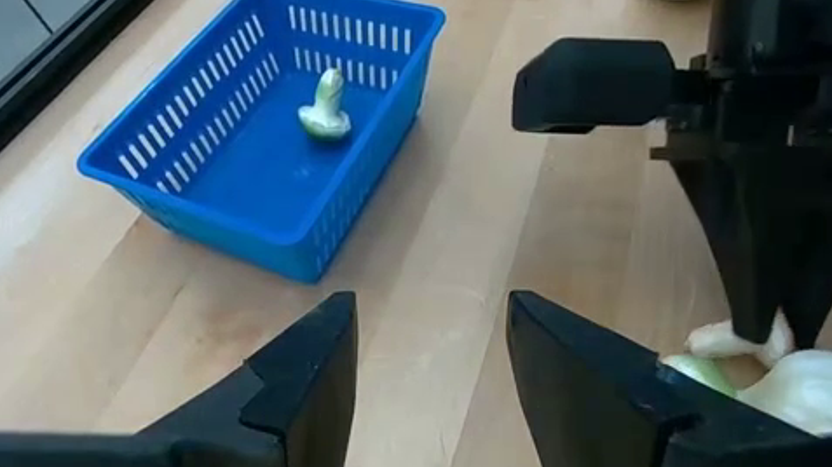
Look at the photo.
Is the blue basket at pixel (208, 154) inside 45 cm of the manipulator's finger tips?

Yep.

